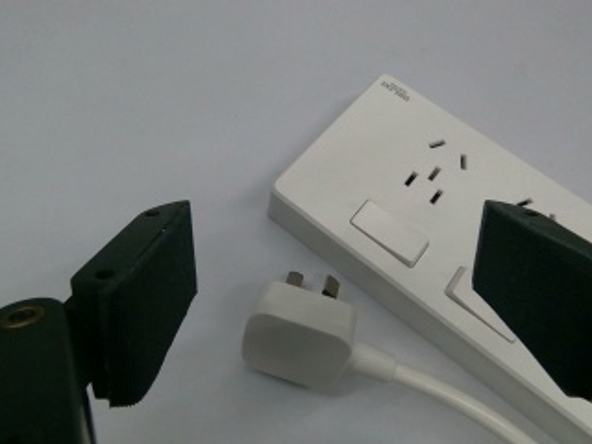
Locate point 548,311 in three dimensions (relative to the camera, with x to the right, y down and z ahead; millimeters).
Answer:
(51, 18, 80)

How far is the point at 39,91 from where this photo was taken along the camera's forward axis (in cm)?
20.2

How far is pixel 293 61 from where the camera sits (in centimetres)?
21.9

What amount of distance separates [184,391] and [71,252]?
7.5 centimetres

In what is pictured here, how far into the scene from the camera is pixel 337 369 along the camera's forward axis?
0.445 feet

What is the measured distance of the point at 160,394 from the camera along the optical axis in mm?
150

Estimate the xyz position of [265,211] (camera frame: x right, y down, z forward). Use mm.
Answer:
(-14, -5, 183)

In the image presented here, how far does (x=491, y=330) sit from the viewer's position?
141 mm

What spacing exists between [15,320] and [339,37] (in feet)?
0.70

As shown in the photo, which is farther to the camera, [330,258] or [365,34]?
[365,34]

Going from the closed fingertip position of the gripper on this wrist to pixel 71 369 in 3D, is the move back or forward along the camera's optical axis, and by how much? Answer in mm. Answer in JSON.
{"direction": "back", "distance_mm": 56}

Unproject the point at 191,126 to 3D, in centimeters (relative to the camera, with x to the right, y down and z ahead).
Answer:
(-5.1, -4.7, 19.9)

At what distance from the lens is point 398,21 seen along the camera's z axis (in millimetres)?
236

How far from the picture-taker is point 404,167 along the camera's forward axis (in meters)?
0.17

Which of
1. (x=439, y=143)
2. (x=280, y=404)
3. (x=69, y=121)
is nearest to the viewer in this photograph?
(x=280, y=404)

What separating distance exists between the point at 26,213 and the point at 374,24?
8.11 inches

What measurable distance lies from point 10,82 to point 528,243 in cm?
23.8

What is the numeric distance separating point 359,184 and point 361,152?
15 mm

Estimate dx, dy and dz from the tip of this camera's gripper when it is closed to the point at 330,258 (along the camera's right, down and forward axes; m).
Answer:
(0.002, 0.008, 0.055)

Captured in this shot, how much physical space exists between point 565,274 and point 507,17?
9.08 inches

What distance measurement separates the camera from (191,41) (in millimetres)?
221

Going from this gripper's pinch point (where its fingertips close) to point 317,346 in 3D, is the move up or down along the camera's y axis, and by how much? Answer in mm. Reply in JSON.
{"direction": "down", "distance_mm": 33}

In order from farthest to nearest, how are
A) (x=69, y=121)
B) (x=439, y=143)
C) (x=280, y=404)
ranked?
(x=69, y=121) > (x=439, y=143) > (x=280, y=404)

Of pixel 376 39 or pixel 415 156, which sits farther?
pixel 376 39

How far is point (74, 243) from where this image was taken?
0.564 feet

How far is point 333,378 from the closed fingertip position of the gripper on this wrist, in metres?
0.05

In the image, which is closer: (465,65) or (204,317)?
(204,317)
